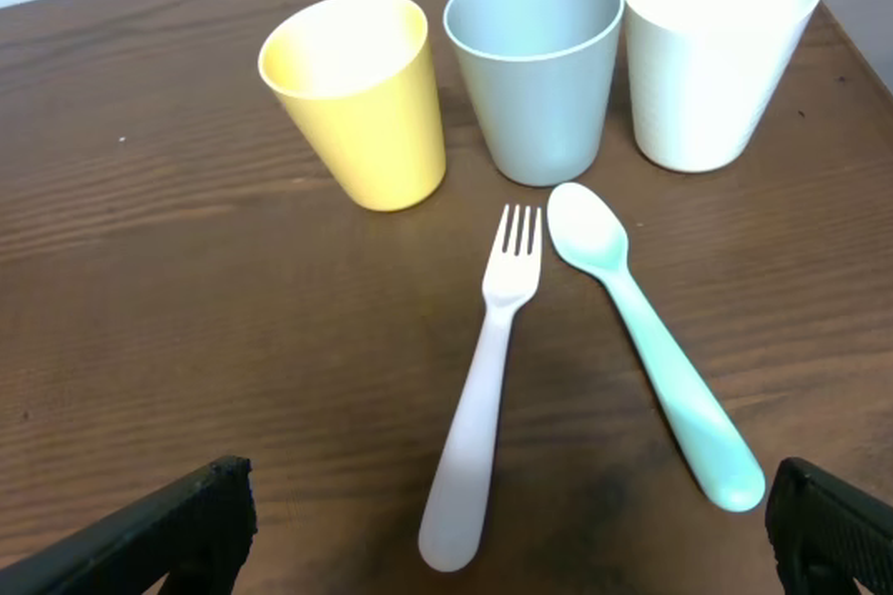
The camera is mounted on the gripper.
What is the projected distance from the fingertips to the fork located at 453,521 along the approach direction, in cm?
Approximately 6.9 centimeters
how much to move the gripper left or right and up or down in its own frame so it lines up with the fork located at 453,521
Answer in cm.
Left by 1.8 centimeters, down by 8.6 centimeters
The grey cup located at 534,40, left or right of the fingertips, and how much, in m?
Right by 0.016 meters
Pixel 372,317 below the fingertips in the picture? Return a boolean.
False
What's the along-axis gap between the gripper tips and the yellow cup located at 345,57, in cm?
Approximately 22.0 centimeters
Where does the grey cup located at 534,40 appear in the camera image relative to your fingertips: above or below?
Above
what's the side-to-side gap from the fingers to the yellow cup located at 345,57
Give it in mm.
Left by 78 millimeters
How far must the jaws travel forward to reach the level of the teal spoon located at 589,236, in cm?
Approximately 17.0 centimeters
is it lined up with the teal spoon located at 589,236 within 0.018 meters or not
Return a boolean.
False
